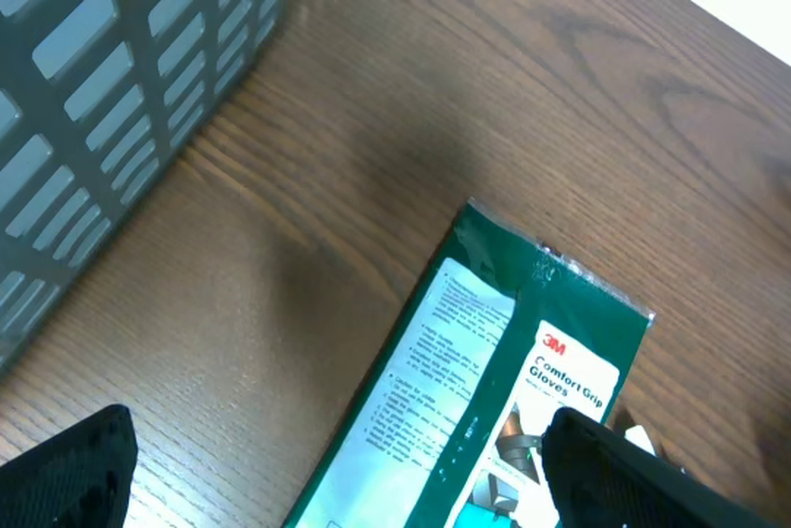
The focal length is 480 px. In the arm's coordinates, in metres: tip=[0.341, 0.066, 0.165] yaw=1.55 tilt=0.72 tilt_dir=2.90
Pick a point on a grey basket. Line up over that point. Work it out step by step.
Grey basket: pixel (43, 97)
Where the gripper would land: (273, 402)
Gap right in the image ≈ -0.071 m
Gap up in the image ≈ 0.079 m
Image right, in the arm's axes = (cos(yaw), sin(yaw)) = (cos(1.55), sin(1.55)) = (0.021, 1.000)
Image up, in the arm's axes = (-sin(yaw), cos(yaw)) = (-1.000, 0.021)
Move = gap right × image right + gap up × image up = -0.071 × (0.021, 1.000) + 0.079 × (-1.000, 0.021) = (-0.080, -0.069) m
Target = tip + move = (0.341, 0.066) + (-0.080, -0.069) = (0.261, -0.003) m
Distance to move = √((-0.080)² + (-0.069)²) = 0.106 m
Lined up to begin with (within 0.02 m)? 0.106 ≥ 0.02, so no
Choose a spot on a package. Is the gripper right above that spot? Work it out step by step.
Package: pixel (514, 339)
Where the gripper would land: (273, 402)
Gap right in the image ≈ 0.139 m
Gap up in the image ≈ 0.036 m
Image right, in the arm's axes = (cos(yaw), sin(yaw)) = (cos(1.55), sin(1.55)) = (0.021, 1.000)
Image up, in the arm's axes = (-sin(yaw), cos(yaw)) = (-1.000, 0.021)
Move = gap right × image right + gap up × image up = 0.139 × (0.021, 1.000) + 0.036 × (-1.000, 0.021) = (-0.033, 0.140) m
Target = tip + move = (0.341, 0.066) + (-0.033, 0.140) = (0.308, 0.206) m
Distance to move = √((-0.033)² + 0.140²) = 0.144 m
Lined up (within 0.02 m)? 0.144 ≥ 0.02, so no
